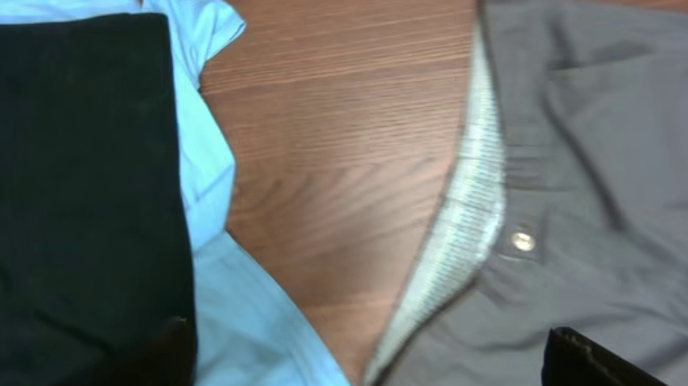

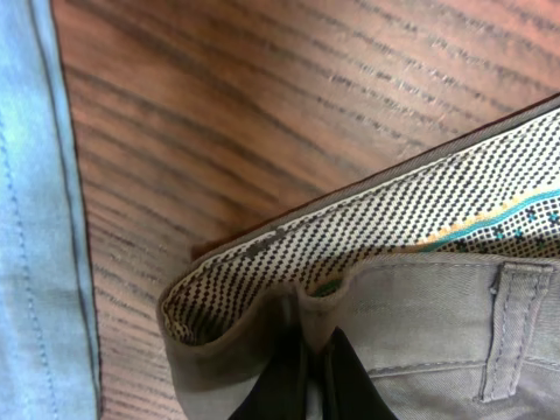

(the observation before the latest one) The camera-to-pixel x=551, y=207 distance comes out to 40.2 centimetres.
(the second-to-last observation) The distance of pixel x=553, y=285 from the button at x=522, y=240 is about 5.4 centimetres.
